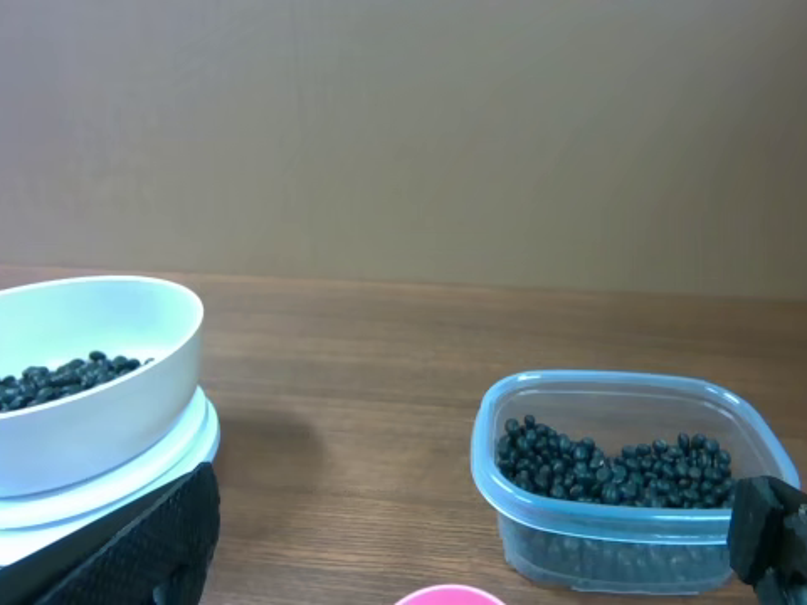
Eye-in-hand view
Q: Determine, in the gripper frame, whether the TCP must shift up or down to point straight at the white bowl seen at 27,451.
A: down
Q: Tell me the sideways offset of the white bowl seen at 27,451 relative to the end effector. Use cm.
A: 21.5 to the left
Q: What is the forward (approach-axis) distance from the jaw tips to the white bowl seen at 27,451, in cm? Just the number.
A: 12.8
